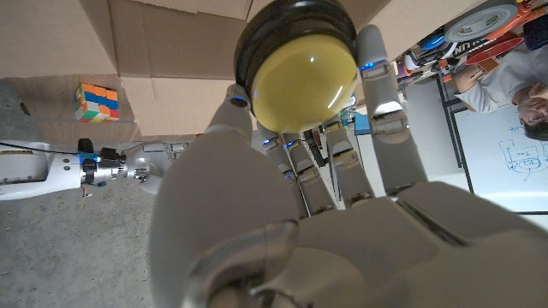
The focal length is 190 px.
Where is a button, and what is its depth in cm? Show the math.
Pixel: (294, 63)
Opposite edges: (234, 66), (357, 66)
Span in pixels = 357 - 234 = 123 px
Physical span ~ 7.3 cm
Distance from the camera = focal length * physical span / span in pixels = 190 * 7.3 / 123 = 11.3 cm
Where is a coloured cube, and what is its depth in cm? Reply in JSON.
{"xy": [97, 102], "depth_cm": 39.8}
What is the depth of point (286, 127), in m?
0.134
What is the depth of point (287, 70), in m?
0.105
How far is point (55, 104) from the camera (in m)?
0.440
